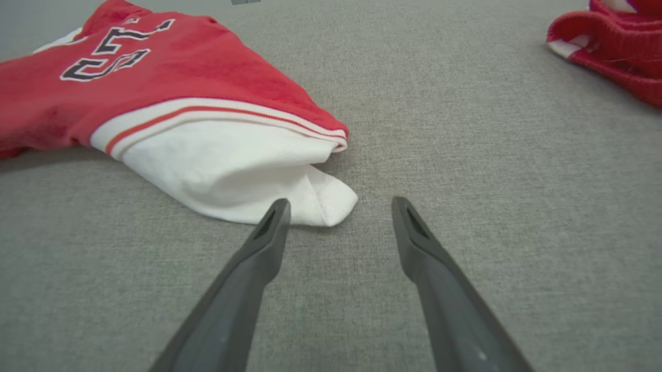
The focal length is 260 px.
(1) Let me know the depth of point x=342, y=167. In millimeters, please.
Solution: It's 136 mm away.
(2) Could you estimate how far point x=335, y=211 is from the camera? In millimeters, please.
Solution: It's 116 mm away.
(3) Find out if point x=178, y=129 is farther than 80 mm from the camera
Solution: yes
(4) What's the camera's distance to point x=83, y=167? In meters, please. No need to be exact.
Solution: That's 0.15 m.
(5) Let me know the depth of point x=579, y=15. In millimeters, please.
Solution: Roughly 157 mm from the viewpoint.
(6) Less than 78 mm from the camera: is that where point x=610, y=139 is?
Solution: no
